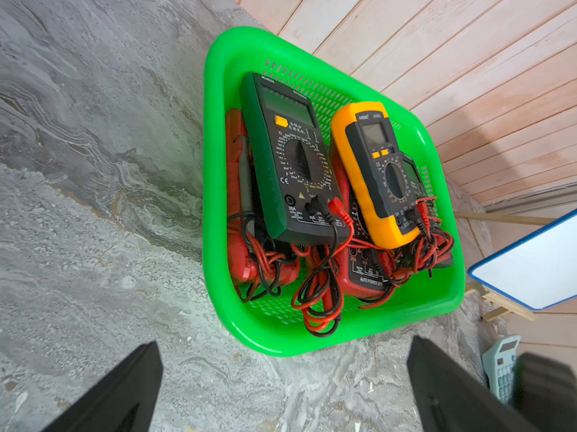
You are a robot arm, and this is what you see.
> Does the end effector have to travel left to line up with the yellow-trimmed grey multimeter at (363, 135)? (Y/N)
N
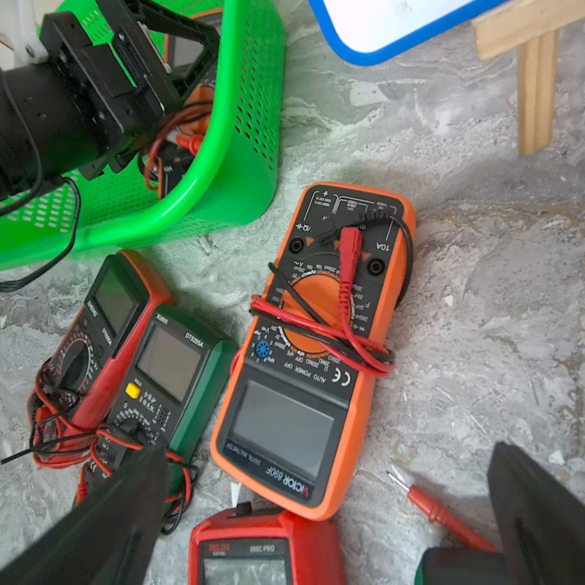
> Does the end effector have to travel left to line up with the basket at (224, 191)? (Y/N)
Y
